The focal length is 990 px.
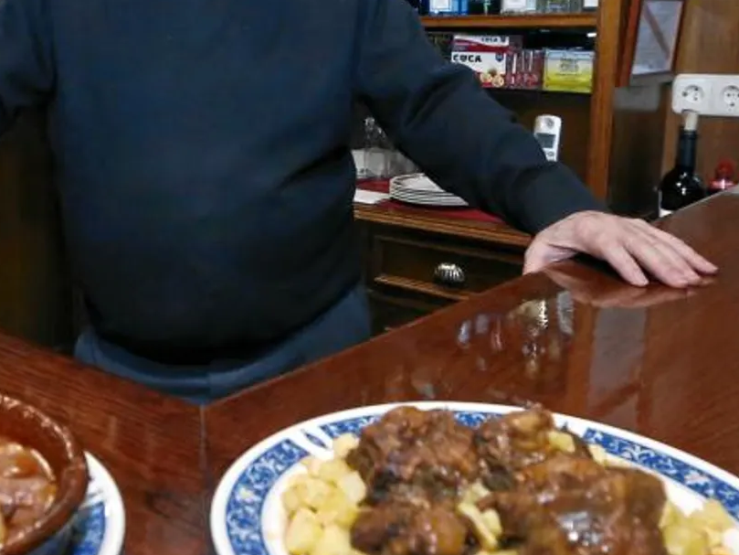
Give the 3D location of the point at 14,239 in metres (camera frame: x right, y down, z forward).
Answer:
(-1.37, -0.14, 3.68)

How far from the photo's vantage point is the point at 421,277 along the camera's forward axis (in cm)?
259

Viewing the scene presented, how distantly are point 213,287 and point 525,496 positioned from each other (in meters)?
1.01

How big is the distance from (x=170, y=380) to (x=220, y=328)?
0.39ft

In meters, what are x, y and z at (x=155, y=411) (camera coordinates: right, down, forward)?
(-0.18, 0.11, 0.83)

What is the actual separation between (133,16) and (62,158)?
10.6 inches

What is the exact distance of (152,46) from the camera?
1543mm

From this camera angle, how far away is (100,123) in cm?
154

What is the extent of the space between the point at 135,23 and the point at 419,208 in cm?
116

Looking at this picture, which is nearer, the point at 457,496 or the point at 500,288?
the point at 457,496

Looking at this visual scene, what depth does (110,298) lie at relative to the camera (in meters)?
1.57

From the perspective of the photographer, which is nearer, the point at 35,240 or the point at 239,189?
the point at 239,189

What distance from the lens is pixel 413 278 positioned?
261cm

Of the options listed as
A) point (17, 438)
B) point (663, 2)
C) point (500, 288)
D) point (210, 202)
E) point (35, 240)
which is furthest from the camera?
point (35, 240)

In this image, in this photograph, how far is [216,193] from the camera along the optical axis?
151cm

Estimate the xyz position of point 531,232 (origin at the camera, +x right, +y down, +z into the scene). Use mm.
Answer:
(214, -64, 1426)

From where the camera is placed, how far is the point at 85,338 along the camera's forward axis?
169cm

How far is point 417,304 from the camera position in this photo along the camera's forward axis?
2.61 meters

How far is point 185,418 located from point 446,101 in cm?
92

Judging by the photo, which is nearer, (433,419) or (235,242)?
(433,419)

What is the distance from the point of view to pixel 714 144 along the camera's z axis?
267cm

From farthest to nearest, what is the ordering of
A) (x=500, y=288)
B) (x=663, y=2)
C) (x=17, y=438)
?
(x=663, y=2), (x=500, y=288), (x=17, y=438)

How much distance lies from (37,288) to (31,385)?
10.2ft
